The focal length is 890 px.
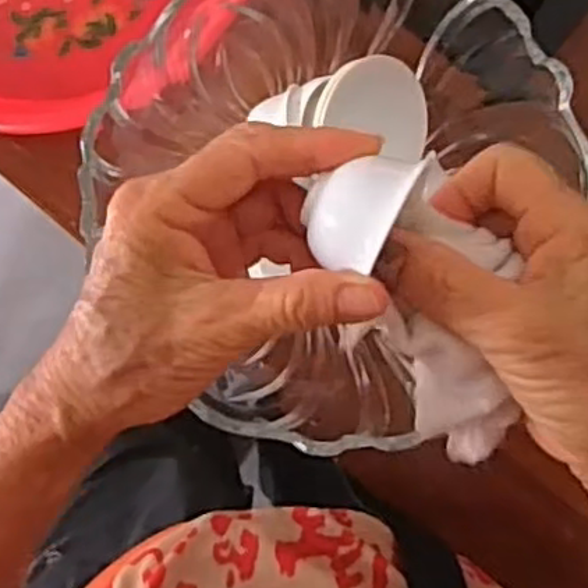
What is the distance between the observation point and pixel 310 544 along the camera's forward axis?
1.415 feet

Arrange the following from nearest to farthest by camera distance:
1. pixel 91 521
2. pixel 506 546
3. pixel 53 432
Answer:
pixel 53 432 < pixel 506 546 < pixel 91 521

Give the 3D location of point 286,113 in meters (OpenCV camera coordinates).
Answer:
(-0.004, -0.088, 0.430)

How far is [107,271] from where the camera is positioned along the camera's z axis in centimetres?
28.4

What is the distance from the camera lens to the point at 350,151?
0.294 metres

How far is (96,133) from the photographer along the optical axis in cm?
40.7

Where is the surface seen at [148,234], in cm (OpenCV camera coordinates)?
(-4.7, -1.9, 28.0)

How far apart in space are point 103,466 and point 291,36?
1.161 ft

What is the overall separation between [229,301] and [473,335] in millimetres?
80

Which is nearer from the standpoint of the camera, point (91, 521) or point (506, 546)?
point (506, 546)

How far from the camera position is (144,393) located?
28.4 cm

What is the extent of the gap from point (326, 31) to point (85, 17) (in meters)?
0.147

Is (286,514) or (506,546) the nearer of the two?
(286,514)

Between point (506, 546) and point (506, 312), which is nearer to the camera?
point (506, 312)

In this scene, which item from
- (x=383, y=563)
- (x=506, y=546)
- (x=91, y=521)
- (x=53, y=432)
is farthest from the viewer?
(x=91, y=521)

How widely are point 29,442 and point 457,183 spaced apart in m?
0.173

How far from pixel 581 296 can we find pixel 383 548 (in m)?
0.197

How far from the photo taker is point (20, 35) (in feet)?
1.634

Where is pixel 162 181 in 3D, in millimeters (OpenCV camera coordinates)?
(-42, -36, 278)

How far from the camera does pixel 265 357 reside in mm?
469

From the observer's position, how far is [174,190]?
0.277 metres

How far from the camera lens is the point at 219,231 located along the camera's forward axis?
1.019ft

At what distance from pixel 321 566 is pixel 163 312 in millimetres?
189
